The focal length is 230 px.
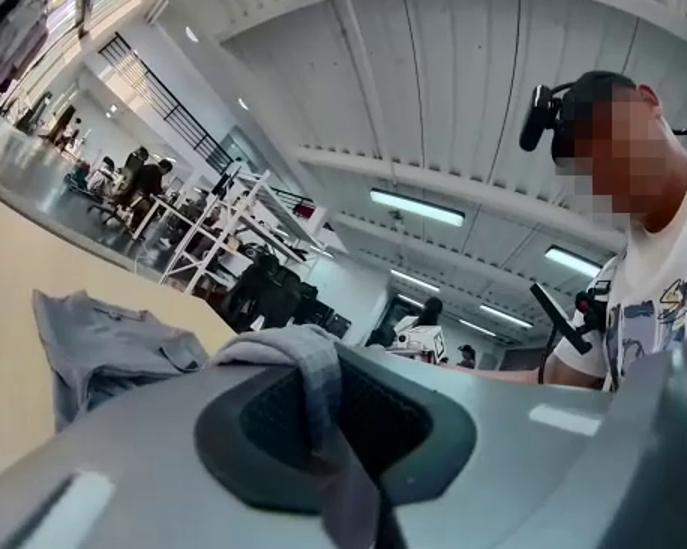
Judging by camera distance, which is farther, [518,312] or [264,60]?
[518,312]

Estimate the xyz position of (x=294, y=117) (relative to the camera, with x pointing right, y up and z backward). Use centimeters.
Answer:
(-63.1, 209.1, -252.6)

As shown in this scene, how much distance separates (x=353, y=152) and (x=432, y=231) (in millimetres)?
1909

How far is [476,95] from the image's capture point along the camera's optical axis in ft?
4.19

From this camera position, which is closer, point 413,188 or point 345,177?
point 413,188

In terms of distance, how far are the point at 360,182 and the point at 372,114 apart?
1.33m

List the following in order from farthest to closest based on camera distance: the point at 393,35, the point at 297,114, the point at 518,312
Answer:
the point at 518,312, the point at 297,114, the point at 393,35

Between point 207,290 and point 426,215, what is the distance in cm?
256.3

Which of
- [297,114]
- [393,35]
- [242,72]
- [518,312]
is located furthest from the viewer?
[518,312]

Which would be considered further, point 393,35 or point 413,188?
point 413,188

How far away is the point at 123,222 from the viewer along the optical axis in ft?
8.50

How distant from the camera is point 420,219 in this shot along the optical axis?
3501 mm

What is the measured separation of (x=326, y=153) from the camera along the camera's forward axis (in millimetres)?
2911

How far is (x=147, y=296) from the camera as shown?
63.5cm

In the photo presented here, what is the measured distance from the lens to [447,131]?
173.7 cm

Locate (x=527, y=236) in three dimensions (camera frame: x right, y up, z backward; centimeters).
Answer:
(234.0, 39.9, -245.9)

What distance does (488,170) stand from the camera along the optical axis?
1922 mm

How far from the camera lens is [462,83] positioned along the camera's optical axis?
1237 millimetres

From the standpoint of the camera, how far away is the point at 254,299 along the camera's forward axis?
2.26 metres

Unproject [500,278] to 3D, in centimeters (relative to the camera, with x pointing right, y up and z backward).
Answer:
(267.8, -13.7, -354.6)

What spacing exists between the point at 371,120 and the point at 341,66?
0.66 m

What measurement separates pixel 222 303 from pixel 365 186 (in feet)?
8.55

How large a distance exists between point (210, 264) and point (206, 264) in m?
0.20
